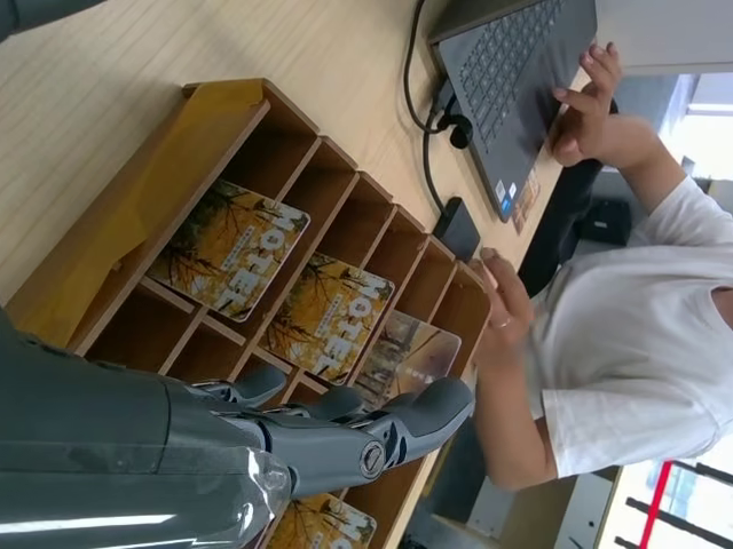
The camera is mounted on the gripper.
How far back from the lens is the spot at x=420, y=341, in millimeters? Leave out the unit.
264
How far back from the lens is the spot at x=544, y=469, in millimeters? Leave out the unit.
662
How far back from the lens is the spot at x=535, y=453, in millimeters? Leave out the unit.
656
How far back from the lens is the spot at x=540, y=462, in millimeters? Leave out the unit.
660
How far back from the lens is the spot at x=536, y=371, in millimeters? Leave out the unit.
803
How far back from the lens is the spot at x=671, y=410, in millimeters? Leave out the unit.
653
